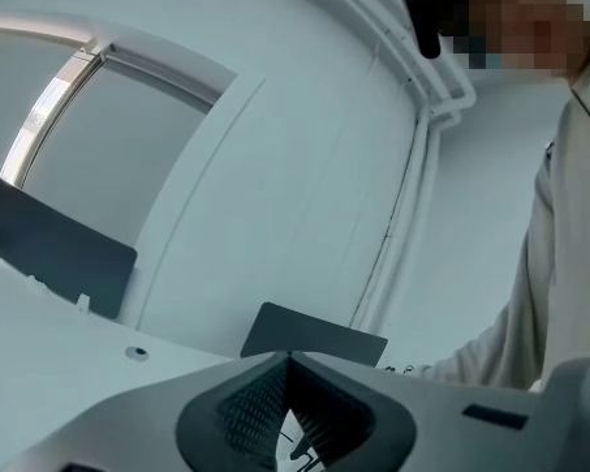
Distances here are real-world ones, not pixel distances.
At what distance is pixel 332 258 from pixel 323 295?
7.10 inches

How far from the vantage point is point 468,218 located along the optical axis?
0.99 metres

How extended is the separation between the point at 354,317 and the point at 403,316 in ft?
1.04

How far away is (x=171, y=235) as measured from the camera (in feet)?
1.94

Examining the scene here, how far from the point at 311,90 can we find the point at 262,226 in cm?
72.5

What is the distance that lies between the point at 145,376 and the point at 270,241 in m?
0.60

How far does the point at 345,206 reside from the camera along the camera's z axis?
0.97 metres

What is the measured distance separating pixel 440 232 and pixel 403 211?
11.72 inches

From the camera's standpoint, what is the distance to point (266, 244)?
77.0cm

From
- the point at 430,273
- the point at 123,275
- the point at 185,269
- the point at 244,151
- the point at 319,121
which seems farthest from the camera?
the point at 430,273

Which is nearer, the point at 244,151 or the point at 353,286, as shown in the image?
the point at 244,151

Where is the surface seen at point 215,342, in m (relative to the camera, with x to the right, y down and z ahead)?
(-0.309, 0.409, 0.662)

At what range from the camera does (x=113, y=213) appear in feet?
2.00

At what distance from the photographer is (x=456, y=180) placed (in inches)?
45.55

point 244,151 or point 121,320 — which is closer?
point 121,320

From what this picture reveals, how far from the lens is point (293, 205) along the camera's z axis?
82.8 cm

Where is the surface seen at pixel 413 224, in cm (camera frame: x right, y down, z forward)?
(77.9, -8.5, 120.0)

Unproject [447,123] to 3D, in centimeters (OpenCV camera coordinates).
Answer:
(125.9, -96.6, 132.0)

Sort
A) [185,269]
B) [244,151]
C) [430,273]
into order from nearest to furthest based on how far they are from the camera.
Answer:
[185,269] → [244,151] → [430,273]

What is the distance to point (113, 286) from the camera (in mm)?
440

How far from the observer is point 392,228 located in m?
1.10

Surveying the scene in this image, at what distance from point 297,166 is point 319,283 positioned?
535 mm
